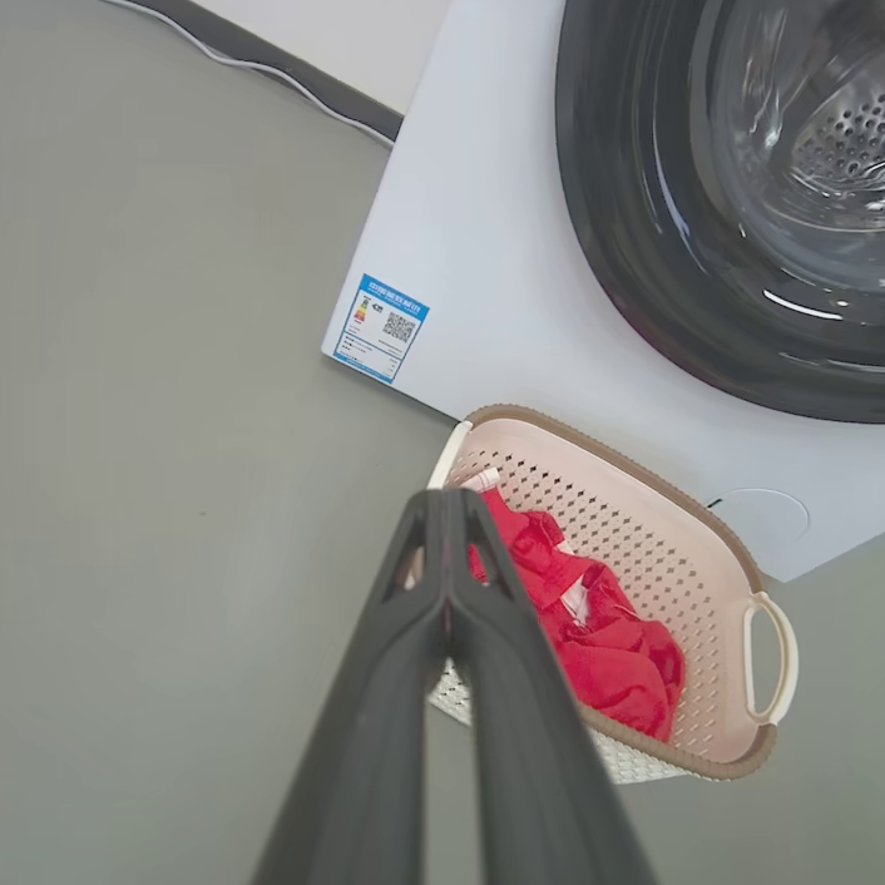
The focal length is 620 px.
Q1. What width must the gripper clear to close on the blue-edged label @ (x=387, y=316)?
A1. I'd estimate 64 mm.

